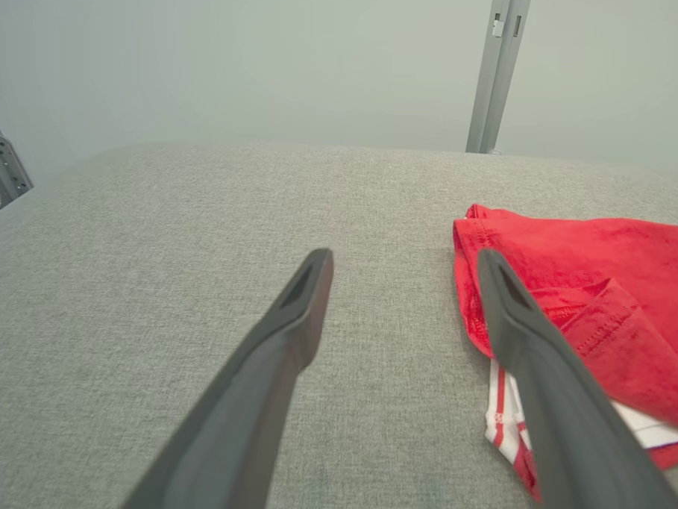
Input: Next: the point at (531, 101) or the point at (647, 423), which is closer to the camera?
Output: The point at (647, 423).
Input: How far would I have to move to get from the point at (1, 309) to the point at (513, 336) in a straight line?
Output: 12.2 in.
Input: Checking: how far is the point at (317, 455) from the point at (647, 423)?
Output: 6.2 in.
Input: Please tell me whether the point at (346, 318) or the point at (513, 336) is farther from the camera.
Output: The point at (346, 318).
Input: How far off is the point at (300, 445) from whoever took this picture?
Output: 7.0 in.
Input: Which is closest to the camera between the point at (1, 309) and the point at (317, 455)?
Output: The point at (317, 455).
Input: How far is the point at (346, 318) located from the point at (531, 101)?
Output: 27.2 in.
